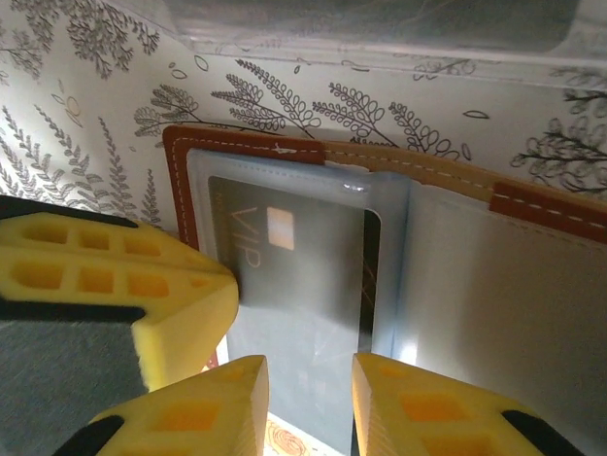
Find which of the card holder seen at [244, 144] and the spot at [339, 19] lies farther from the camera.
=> the card holder seen at [244, 144]
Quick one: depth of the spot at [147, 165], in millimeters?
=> around 139 mm
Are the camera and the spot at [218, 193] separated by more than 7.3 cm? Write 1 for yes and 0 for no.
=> 1
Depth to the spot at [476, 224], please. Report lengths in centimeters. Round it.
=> around 8 cm
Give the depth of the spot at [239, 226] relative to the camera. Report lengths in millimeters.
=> around 111 mm
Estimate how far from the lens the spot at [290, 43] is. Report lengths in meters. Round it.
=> around 0.09 m
